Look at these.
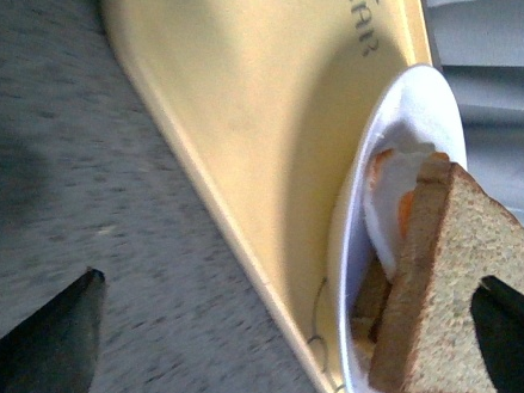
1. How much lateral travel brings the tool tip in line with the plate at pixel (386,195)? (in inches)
right by 2.6
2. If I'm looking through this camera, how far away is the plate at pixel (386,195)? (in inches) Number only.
9.9
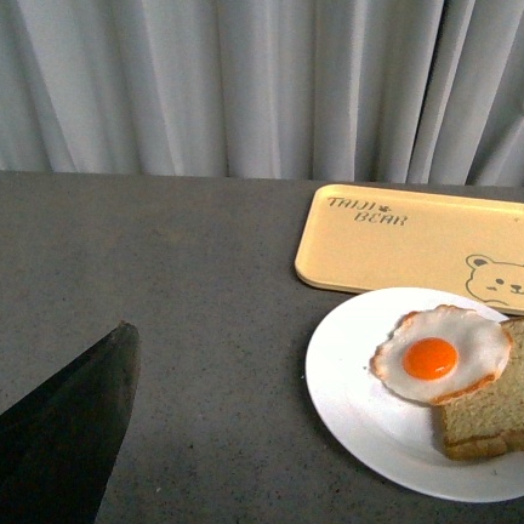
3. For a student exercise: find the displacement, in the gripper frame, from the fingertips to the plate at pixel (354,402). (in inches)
right by 1.7, down by 8.9 and forward by 7.2
